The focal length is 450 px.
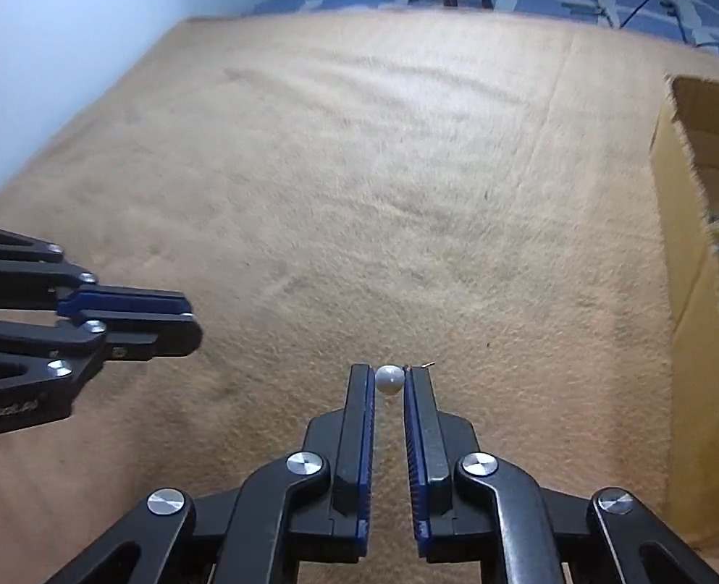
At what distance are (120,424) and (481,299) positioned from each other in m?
0.193

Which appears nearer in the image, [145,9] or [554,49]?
[554,49]

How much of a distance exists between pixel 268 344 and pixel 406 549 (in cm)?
11.5

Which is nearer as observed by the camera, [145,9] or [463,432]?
[463,432]

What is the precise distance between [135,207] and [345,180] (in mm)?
168

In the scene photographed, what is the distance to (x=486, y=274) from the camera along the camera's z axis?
0.215 meters

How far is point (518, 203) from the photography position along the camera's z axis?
9.48 inches

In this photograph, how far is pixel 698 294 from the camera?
0.448 ft

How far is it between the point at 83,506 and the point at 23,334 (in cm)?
11.7

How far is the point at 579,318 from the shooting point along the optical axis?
0.189 metres

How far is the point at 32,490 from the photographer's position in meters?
0.182

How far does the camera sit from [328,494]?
2.96 inches

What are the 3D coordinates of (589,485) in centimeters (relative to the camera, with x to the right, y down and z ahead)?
(8.7, 7.7, 14.5)

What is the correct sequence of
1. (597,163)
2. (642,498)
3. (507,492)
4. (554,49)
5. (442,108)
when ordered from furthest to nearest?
1. (554,49)
2. (442,108)
3. (597,163)
4. (642,498)
5. (507,492)

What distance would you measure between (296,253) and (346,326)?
0.193 feet

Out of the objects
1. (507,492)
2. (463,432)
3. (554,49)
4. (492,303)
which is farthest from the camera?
(554,49)

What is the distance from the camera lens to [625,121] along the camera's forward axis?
0.894 ft

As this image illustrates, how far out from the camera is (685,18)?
43.5 centimetres

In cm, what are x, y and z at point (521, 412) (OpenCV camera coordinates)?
(6.5, 5.0, 16.9)

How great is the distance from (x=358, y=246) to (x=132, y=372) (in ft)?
0.471

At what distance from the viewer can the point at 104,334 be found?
0.137 m

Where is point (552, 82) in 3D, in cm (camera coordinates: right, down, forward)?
(15.9, -17.1, 31.5)

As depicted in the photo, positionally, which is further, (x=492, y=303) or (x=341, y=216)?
(x=341, y=216)
